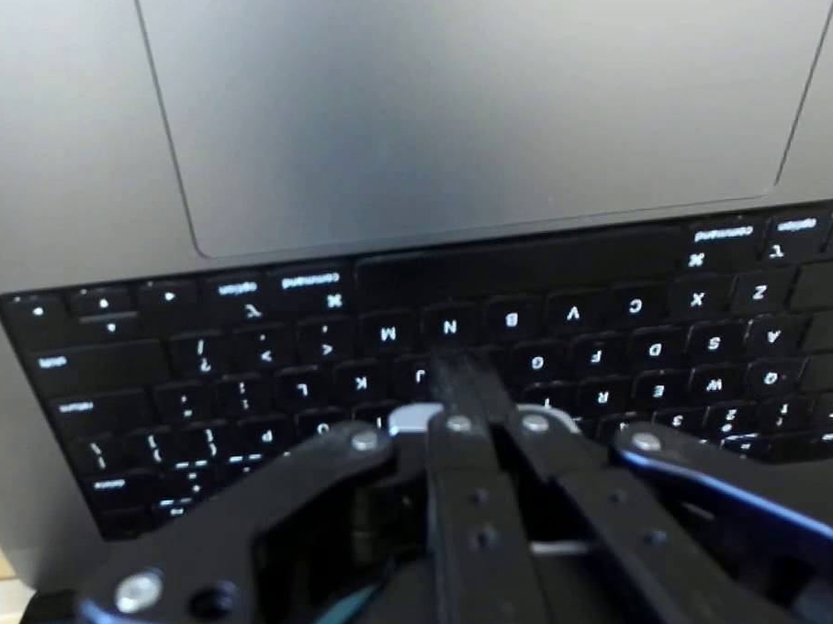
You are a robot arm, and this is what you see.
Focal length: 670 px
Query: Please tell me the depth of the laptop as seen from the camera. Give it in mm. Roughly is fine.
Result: 176 mm or so.
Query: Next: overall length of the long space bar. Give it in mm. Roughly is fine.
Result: Best guess, 95 mm.
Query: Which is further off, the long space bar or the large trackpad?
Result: Farther: the long space bar
